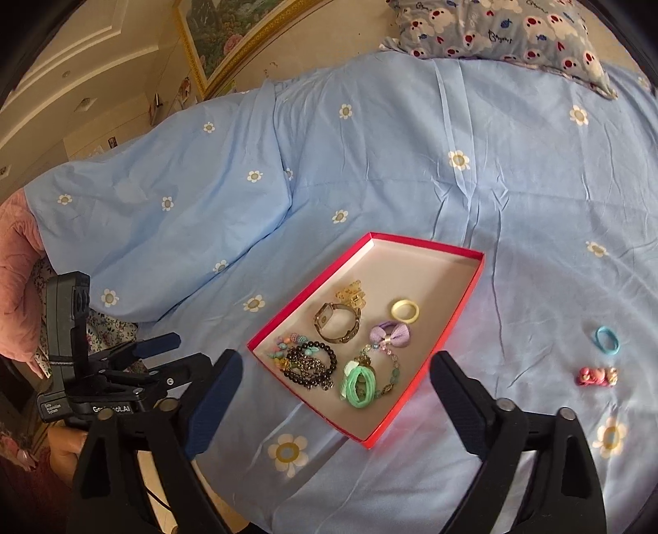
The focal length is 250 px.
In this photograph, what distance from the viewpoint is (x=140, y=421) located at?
5.4 cm

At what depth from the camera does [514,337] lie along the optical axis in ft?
0.76

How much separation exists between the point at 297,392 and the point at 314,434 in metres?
0.06

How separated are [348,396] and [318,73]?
0.98 m

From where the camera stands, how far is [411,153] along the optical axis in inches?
19.40

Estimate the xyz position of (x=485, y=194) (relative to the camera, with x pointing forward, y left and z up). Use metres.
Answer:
(0.416, -0.298, 0.173)

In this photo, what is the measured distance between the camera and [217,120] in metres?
0.72

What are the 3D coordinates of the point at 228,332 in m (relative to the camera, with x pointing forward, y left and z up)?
(0.429, 0.195, -0.093)

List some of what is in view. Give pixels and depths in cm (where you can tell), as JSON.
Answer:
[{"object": "red box", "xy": [429, 287], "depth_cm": 33.1}, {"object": "purple bow", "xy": [391, 334], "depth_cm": 27.9}, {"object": "green hair tie", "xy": [360, 384]}, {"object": "pink clip", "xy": [597, 376]}, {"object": "blue hair tie", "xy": [607, 339]}]

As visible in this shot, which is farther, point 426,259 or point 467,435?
point 426,259

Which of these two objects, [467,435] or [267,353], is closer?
[467,435]

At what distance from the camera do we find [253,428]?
251 millimetres

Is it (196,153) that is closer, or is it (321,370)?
(321,370)

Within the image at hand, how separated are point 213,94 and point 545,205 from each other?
1779 millimetres

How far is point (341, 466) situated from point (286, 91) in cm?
104.8

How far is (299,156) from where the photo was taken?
72.6cm

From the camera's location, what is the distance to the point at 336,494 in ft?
0.53

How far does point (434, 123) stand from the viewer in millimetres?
432
